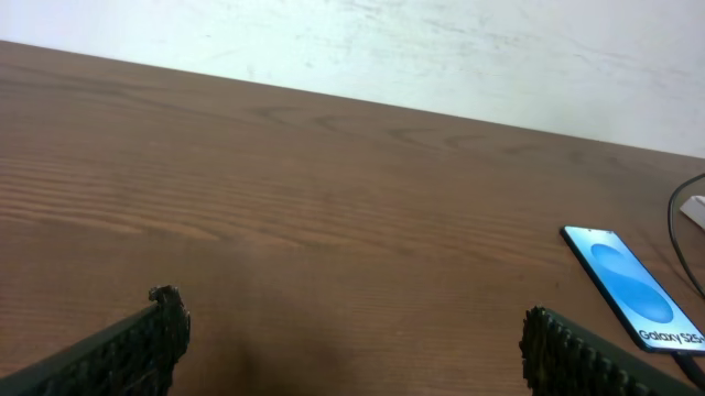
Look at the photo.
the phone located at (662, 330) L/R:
Right
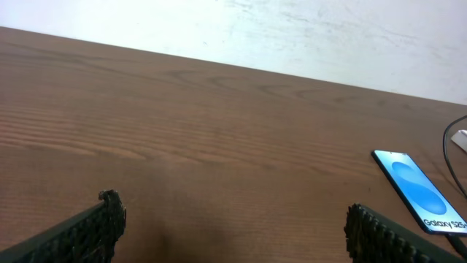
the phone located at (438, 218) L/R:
Right
